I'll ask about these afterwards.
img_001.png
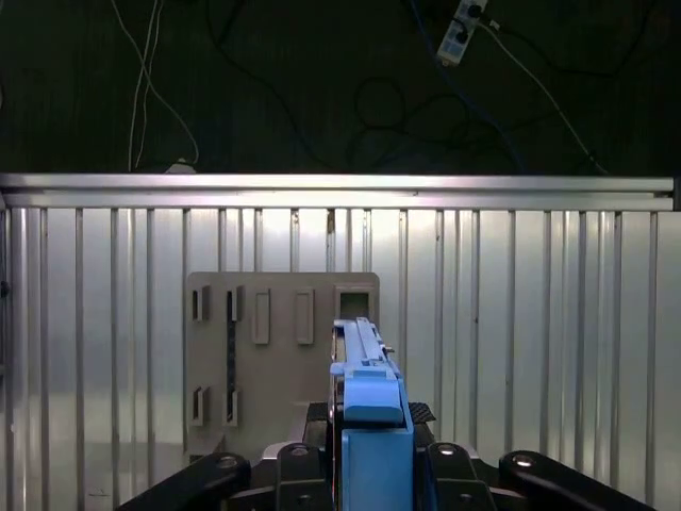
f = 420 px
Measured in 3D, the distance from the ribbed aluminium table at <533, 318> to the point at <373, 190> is 227 mm.
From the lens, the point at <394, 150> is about 1281 mm away.
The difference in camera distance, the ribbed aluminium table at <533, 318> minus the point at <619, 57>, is -820 mm.
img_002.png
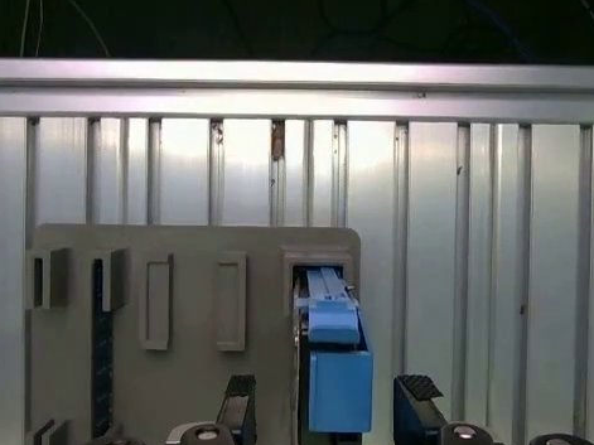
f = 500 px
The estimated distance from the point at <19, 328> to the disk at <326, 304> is 245 mm.
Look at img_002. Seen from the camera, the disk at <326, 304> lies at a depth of 177 mm.
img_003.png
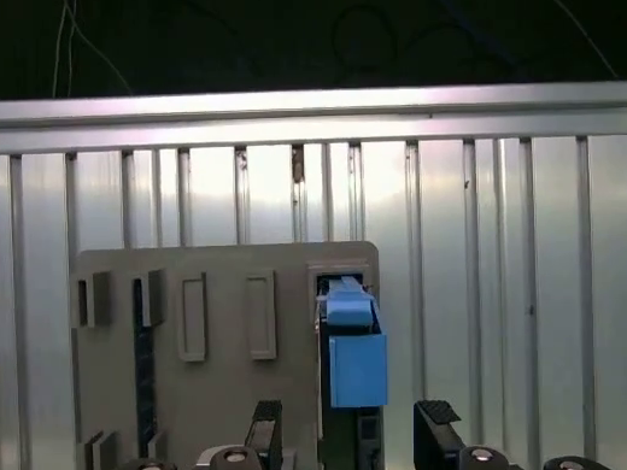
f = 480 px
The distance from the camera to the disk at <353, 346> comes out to 173 mm.
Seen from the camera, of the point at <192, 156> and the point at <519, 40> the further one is the point at <519, 40>.
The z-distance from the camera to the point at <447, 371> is 331 mm.
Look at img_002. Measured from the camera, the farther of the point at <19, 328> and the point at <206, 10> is the point at <206, 10>.
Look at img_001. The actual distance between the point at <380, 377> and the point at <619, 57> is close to 1572 mm.
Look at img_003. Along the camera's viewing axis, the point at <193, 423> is 326 mm out.
